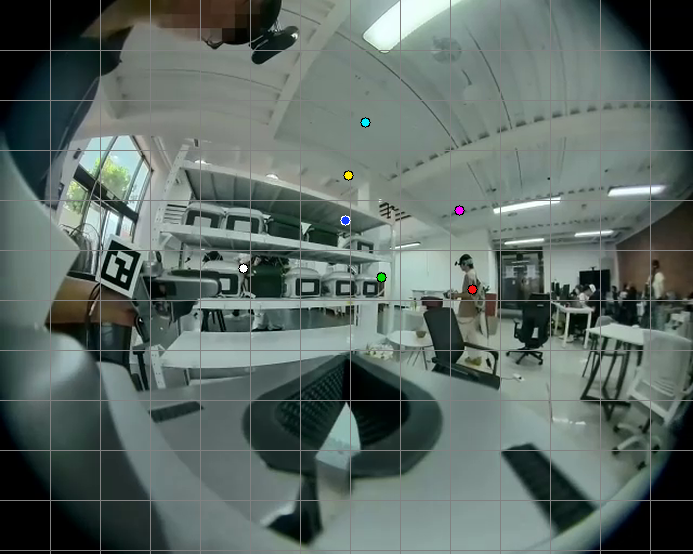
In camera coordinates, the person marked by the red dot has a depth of 1.97 m.
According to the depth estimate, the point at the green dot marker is 4.87 m from the camera.
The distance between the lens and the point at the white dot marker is 1.06 m.
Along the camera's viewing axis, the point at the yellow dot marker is 2.06 m out.
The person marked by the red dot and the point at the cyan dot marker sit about 2.53 m from each other.
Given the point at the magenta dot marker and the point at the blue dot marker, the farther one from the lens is the point at the magenta dot marker.
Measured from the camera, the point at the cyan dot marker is 1.39 m away.
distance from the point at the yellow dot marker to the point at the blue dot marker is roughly 0.86 m
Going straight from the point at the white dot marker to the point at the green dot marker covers 4.23 m.
